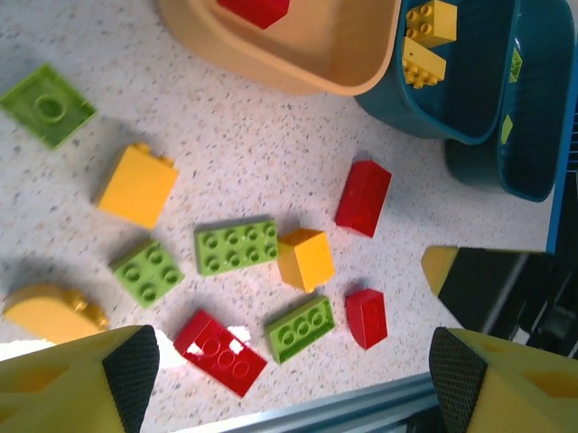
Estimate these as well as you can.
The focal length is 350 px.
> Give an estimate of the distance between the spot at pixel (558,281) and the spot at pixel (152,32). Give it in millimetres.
281 mm.
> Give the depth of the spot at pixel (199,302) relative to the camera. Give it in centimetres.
25.4 cm.
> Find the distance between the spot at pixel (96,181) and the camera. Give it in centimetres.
21.0 cm.
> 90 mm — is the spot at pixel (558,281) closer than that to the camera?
No.
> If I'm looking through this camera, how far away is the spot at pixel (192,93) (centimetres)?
23.9 cm.
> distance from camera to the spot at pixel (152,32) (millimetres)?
220 mm.
